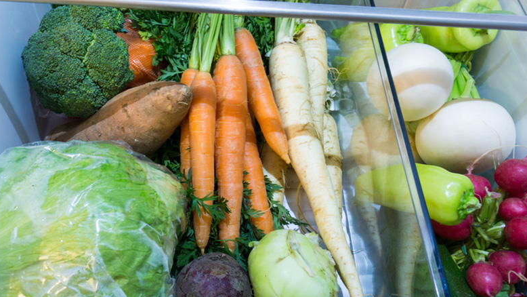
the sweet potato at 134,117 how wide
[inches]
2.4
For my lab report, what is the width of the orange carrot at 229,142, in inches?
1.1
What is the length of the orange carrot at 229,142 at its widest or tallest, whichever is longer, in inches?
7.5
